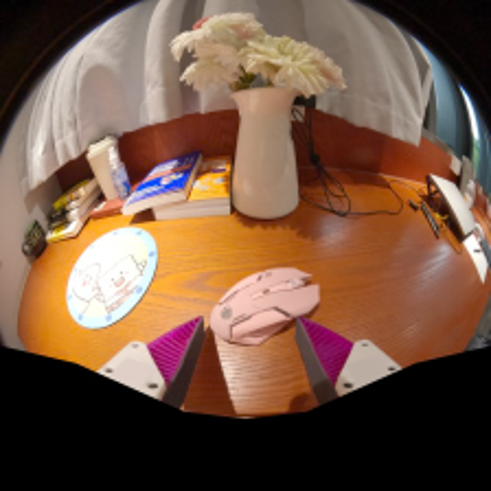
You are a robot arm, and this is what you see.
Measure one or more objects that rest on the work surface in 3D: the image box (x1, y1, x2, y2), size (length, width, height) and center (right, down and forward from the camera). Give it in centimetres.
1. pink computer mouse: [210, 267, 320, 344], [11.9, 6.1, 4.0], [2.2, 6.5, 19.6] cm

